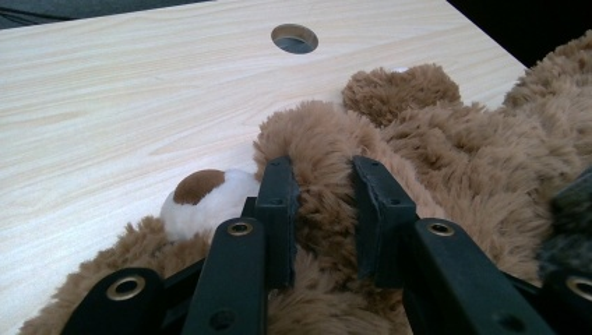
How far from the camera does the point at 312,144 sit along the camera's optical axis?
4.41 inches

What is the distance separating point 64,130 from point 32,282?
0.108 m

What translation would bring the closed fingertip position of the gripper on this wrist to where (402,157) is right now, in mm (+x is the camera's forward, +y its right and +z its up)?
(57, 51, 13)

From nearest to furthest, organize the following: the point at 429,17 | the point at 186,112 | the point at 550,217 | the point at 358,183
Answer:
the point at 358,183 → the point at 550,217 → the point at 186,112 → the point at 429,17

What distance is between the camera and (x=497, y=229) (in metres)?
0.132

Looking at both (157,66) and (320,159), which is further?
(157,66)

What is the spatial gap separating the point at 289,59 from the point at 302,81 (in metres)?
0.032

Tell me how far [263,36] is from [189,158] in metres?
0.161

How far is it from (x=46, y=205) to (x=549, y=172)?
28.4 cm

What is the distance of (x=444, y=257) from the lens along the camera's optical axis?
0.061 metres

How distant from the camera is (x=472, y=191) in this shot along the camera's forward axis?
145 mm

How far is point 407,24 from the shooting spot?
1.204ft

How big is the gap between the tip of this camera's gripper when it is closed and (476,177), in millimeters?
85

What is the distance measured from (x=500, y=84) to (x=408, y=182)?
29.3 centimetres

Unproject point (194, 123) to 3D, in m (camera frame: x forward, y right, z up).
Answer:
(0.241, -0.080, 0.035)

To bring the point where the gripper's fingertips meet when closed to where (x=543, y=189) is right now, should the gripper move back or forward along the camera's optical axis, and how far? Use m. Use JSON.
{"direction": "forward", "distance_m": 0.031}

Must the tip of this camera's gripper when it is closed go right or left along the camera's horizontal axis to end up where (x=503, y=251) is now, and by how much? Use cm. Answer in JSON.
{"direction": "right", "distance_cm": 7.6}

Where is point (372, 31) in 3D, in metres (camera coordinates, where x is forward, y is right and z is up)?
(0.347, 0.087, 0.157)

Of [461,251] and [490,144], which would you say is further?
[490,144]

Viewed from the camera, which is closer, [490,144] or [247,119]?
[490,144]

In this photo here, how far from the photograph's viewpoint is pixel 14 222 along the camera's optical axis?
0.182 metres

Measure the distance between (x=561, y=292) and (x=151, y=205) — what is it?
0.672 feet

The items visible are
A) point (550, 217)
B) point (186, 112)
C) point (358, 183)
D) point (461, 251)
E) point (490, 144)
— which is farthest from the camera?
point (186, 112)

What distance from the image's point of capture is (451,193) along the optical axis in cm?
14.5

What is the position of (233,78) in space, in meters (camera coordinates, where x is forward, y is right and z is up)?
(0.273, -0.056, 0.080)

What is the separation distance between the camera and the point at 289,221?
8.2cm

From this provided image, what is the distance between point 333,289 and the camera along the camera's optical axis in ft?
0.293
